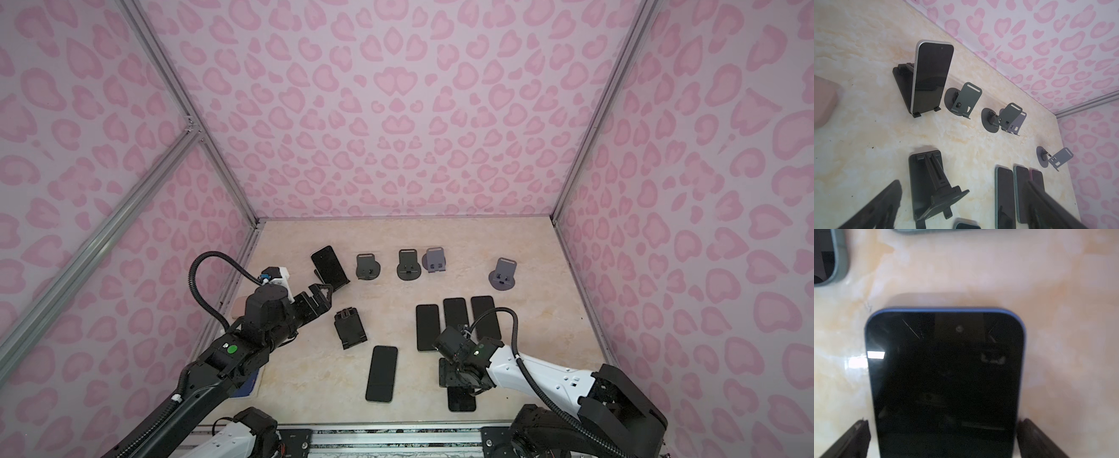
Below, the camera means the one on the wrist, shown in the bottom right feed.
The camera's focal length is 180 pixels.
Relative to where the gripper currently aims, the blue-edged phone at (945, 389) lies 0.3 centimeters to the right and 2.4 centimeters up.
